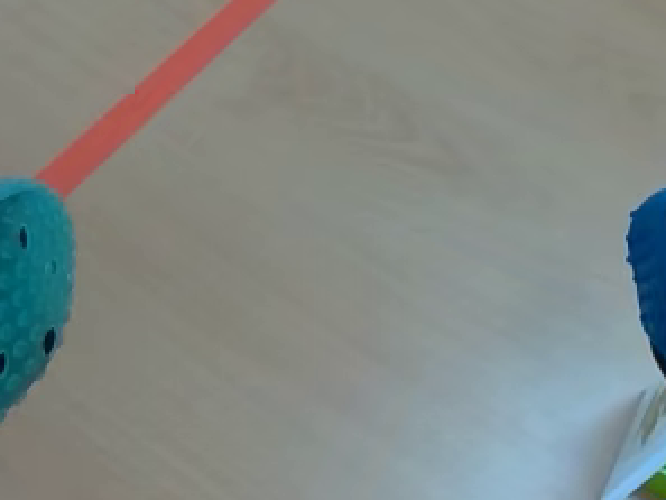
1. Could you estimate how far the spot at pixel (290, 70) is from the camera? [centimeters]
48.3 centimeters
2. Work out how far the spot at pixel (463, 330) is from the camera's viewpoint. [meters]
0.406 meters
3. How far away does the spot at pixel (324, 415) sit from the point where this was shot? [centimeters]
38.5 centimeters
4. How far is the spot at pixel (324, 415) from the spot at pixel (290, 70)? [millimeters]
197 millimeters
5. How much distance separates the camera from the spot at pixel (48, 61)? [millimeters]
480 millimeters
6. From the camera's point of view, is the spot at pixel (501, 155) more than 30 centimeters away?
Yep
